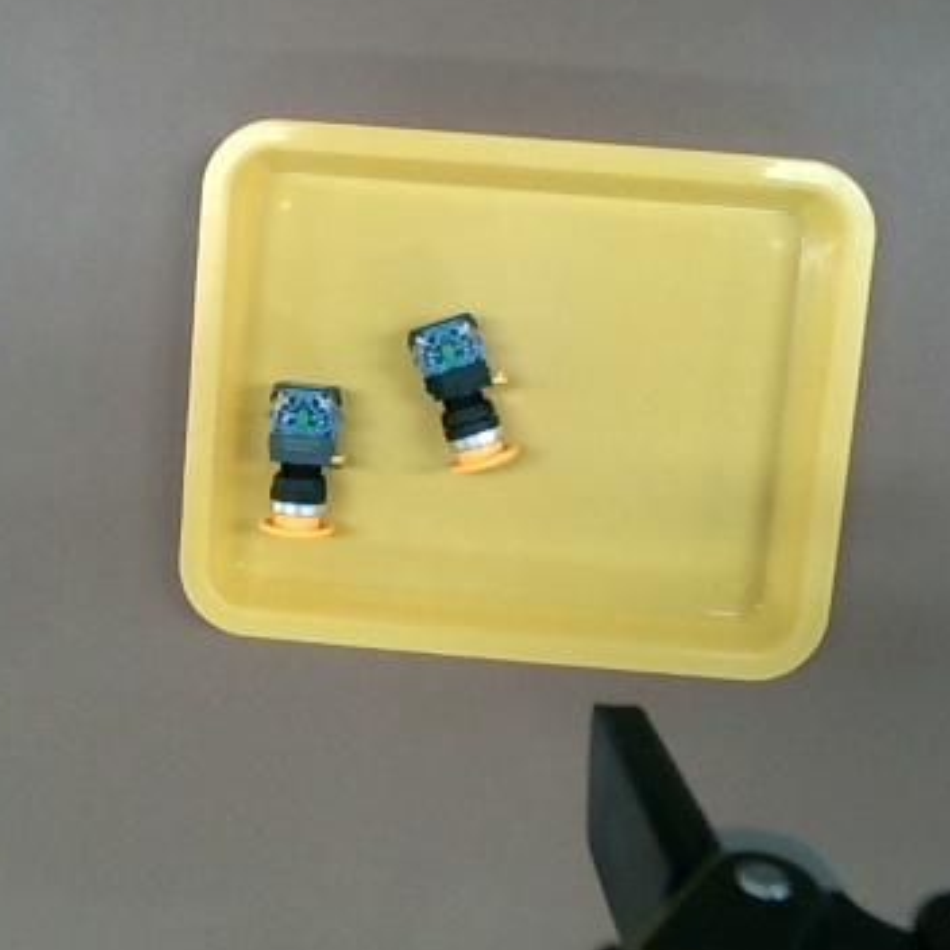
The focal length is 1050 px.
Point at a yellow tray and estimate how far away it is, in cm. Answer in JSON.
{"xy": [762, 589], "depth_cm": 55.4}
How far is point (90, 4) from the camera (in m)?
0.546
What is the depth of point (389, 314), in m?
0.553
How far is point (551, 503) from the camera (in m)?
0.557
